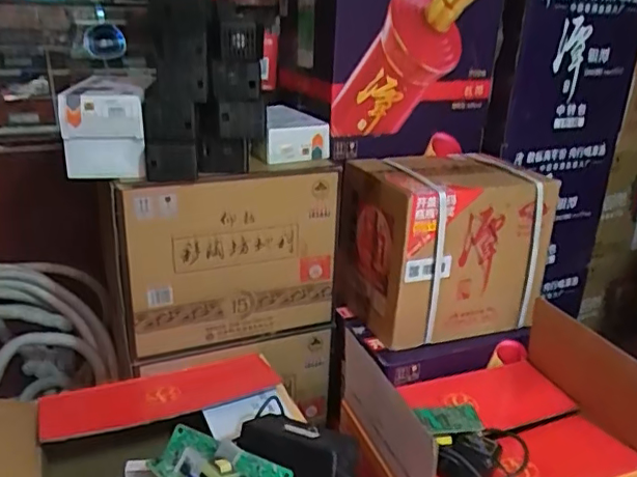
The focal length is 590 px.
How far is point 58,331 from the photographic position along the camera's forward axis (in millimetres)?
1210

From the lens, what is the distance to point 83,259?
1.389 m

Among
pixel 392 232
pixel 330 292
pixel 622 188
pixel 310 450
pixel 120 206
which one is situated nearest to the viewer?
pixel 310 450

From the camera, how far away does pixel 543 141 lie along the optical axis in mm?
1217

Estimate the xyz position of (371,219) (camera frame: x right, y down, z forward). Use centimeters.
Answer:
(9.3, -3.3, 103.1)

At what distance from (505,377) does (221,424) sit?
1.686 feet

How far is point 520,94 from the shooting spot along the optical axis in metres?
1.155

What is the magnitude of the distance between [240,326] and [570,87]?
799mm

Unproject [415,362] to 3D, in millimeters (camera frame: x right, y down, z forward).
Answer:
(166, 212, 1015)

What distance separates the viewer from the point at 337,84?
106.5 cm

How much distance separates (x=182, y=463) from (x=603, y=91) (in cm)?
108.5

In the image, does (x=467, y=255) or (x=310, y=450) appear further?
(x=467, y=255)

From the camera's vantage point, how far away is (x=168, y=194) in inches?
35.43

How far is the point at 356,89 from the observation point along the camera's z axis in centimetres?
107.1

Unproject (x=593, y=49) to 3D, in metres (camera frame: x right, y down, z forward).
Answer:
(0.537, -0.369, 1.156)

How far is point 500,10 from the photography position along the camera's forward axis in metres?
1.119

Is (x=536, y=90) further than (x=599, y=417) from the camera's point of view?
Yes

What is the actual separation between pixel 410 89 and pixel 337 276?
0.380m

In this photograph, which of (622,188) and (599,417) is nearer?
(599,417)

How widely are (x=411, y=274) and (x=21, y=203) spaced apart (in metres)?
0.842

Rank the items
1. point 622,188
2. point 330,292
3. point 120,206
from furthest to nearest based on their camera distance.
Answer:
point 622,188 > point 330,292 > point 120,206

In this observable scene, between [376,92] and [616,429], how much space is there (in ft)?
2.242

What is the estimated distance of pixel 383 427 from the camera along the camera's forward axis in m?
0.826
